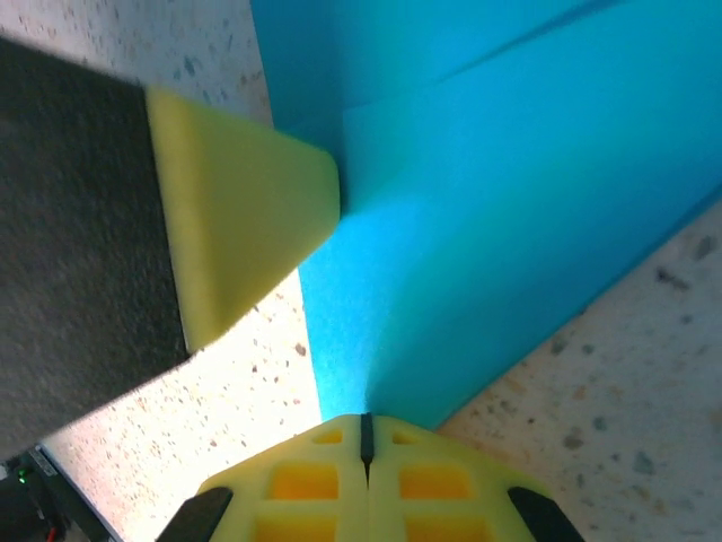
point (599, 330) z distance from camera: 2.5 in
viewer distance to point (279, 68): 3.5 in
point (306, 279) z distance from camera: 3.9 in
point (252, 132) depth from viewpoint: 2.4 in
